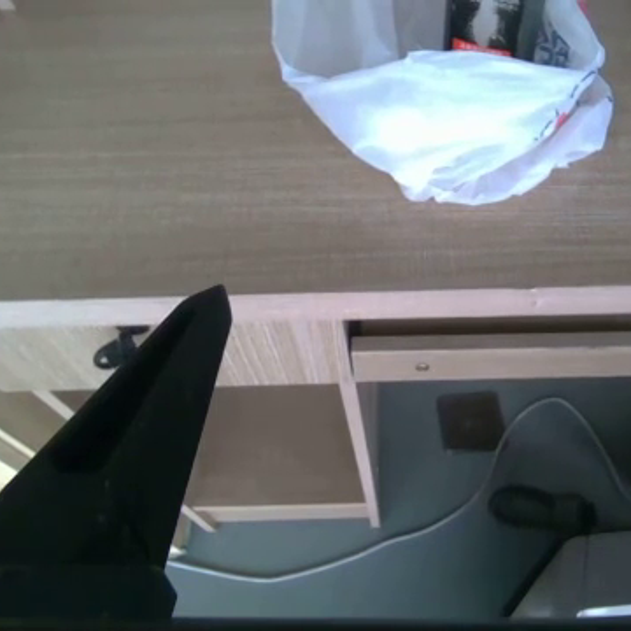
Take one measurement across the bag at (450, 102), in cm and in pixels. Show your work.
Real span: about 19.9 cm
Edges: (307, 102), (610, 102)
Span in the image = 610 - 307 = 303 px
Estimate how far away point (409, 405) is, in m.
1.03
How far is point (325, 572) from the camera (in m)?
0.88
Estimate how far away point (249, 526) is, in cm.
91.9
